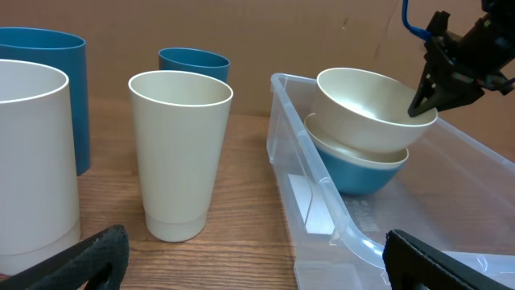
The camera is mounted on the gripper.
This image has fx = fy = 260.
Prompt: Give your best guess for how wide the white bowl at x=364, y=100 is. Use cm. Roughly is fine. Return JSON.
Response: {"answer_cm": 14}

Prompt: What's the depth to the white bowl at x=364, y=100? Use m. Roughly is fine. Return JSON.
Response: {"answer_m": 0.43}

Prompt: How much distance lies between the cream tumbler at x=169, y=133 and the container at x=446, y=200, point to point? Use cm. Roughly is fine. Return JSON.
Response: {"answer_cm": 40}

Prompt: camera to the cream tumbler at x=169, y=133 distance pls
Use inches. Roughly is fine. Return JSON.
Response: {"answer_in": 8}

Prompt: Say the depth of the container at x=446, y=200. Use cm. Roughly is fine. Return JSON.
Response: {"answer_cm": 38}

